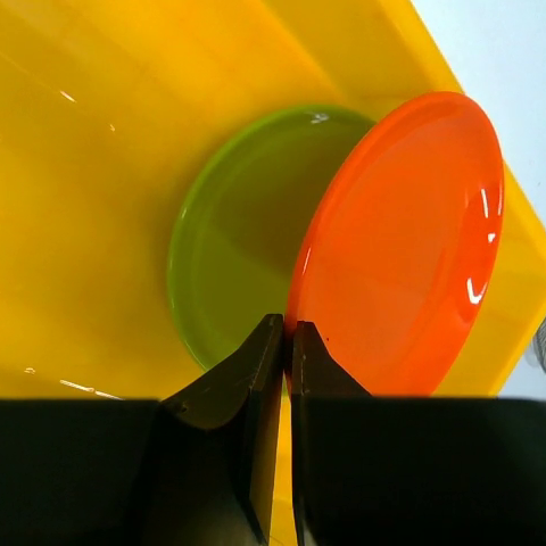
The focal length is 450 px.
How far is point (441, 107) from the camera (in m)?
0.167
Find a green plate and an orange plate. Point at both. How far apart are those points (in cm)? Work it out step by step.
Green plate: pixel (251, 204), depth ≈ 20.8 cm
Orange plate: pixel (400, 245), depth ≈ 20.0 cm
Difference across the image ≈ 7.0 cm
Depth difference = 20.8 − 20.0 = 0.8 cm
Distance = √(difference across the image² + depth difference²) = √(7.0² + 0.8²) = 7.0 cm
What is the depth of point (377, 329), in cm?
20.6
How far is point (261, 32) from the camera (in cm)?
19.2
